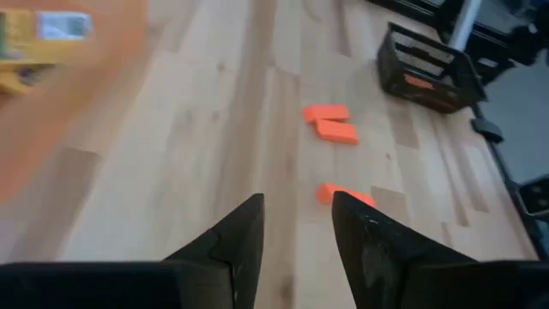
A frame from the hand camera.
My fingers vs the orange stick at pixel (317, 112): how far apart, left to right? Use cm.
3.9 cm to the right

How far must you still advance to be level with the orange stick at pixel (317, 112)? Use cm.
roughly 23.5 cm

